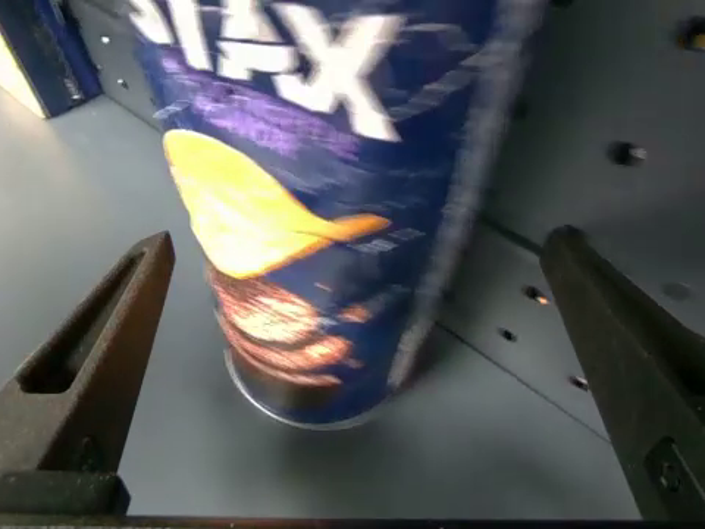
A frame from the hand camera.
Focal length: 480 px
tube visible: Yes
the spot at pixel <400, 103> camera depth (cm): 6
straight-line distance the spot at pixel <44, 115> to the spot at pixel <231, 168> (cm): 24
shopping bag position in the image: Not visible
